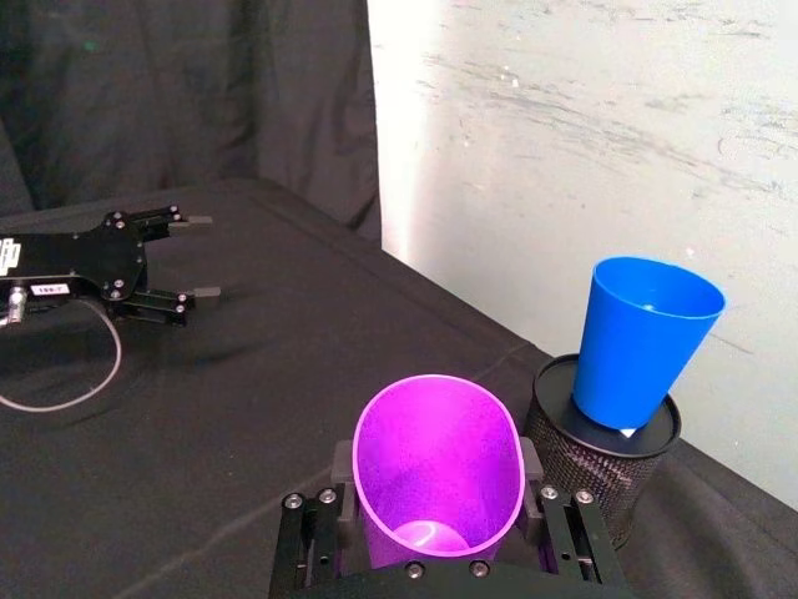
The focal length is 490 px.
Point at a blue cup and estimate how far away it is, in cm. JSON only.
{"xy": [632, 315], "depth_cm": 23.3}
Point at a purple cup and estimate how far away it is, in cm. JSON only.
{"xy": [437, 449], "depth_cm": 17.7}
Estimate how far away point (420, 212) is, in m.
1.021
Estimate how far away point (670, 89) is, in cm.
57.1
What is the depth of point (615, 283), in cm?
28.1
